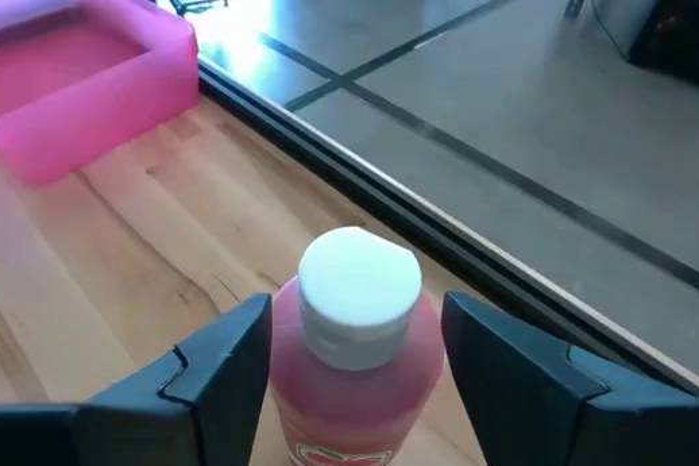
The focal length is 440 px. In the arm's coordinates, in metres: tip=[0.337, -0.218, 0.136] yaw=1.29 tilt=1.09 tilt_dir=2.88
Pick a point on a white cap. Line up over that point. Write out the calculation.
White cap: pixel (359, 338)
Going straight down, the gripper lands at: (367, 313)
Gap right in the image ~ -0.002 m
Gap up in the image ~ -0.013 m
Image right, in the arm's axes = (cos(yaw), sin(yaw)) = (cos(1.29), sin(1.29)) = (0.277, 0.961)
Image up, in the arm's axes = (-sin(yaw), cos(yaw)) = (-0.961, 0.277)
Move = gap right * image right + gap up * image up = -0.002 * (0.277, 0.961) + (-0.013) * (-0.961, 0.277) = (0.012, -0.006) m
Target = tip + move = (0.337, -0.218) + (0.012, -0.006) = (0.349, -0.224) m
Length of the move = sqrt(0.012**2 + (-0.006)**2) = 0.013 m
Lined up before moving (within 0.02 m)? 0.013 < 0.02, so yes
